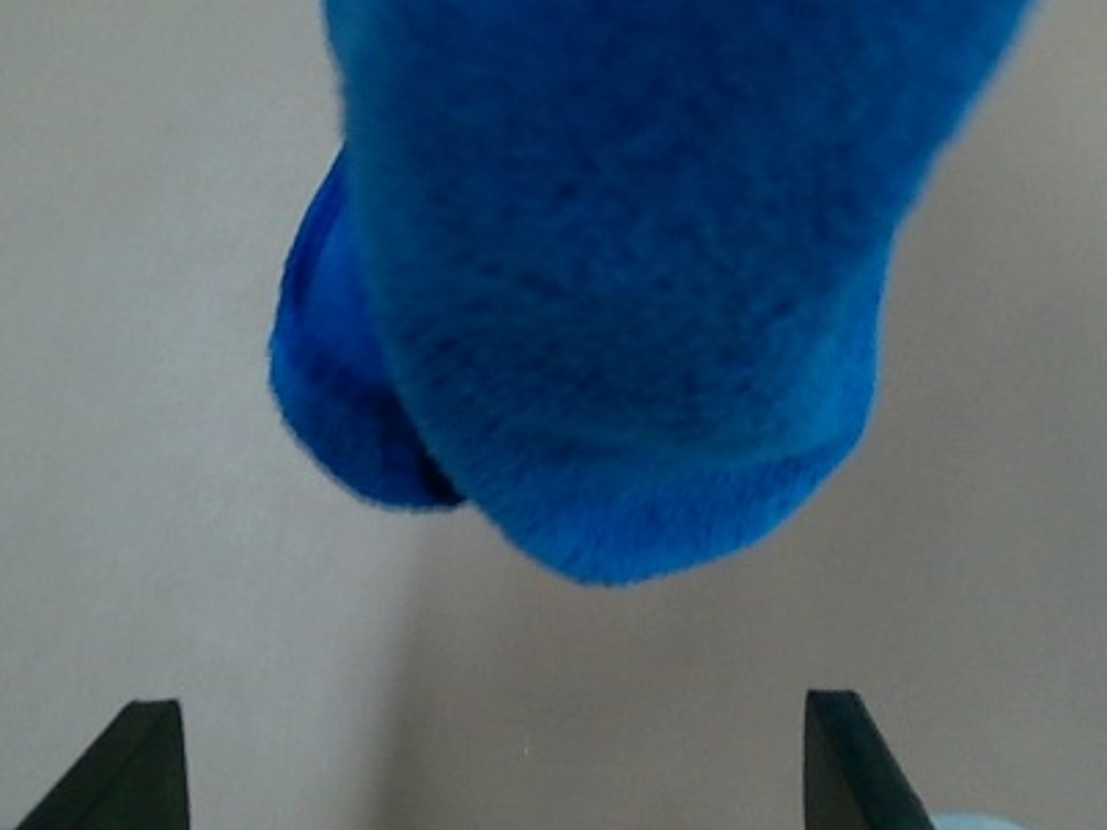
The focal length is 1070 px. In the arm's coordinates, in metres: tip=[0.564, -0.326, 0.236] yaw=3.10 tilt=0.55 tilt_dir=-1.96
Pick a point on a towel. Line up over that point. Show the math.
Towel: pixel (641, 111)
Spot straight below the gripper: (403, 767)
Offset right in the picture ≈ 0.004 m
Offset up in the picture ≈ 0.060 m
Picture right, in the arm's axes = (cos(yaw), sin(yaw)) = (cos(3.10), sin(3.10)) = (-0.999, 0.042)
Picture up, in the arm's axes = (-sin(yaw), cos(yaw)) = (-0.042, -0.999)
Move = offset right × picture right + offset up × picture up = 0.004 × (-0.999, 0.042) + 0.060 × (-0.042, -0.999) = (-0.007, -0.060) m
New position = tip + move = (0.564, -0.326) + (-0.007, -0.060) = (0.557, -0.386) m
Length of the move = √((-0.007)² + (-0.060)²) = 0.060 m
Lined up before the move (within 0.02 m)? 0.060 ≥ 0.02, so no
